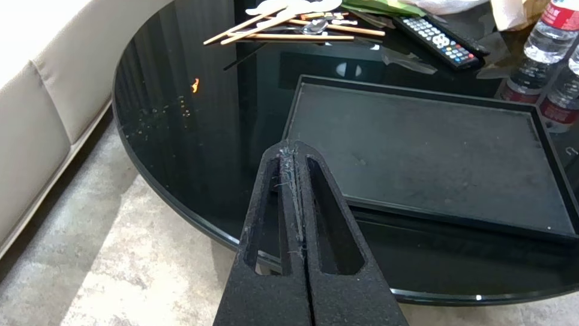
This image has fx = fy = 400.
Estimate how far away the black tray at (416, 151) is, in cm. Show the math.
Physical size ≈ 36.1 cm
Endpoints: (284, 129), (565, 176)
Size in the image = √((565 - 284)² + (176 - 129)²) = 285 px
Distance from the camera = focal length · physical size / size in the image = 400 · 36.1 / 285 = 50.7 cm
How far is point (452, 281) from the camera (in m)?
0.405
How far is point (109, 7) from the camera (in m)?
1.078
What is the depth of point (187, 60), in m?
0.715
